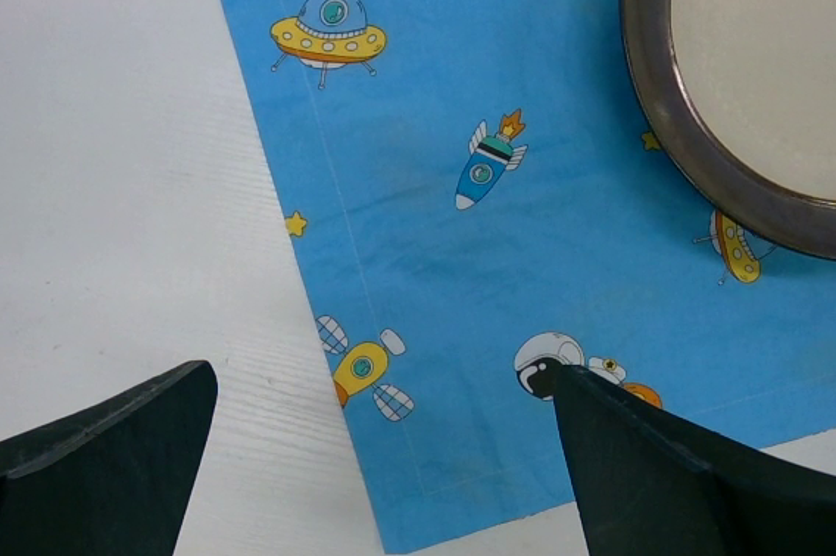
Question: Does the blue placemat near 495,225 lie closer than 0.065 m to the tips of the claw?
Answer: no

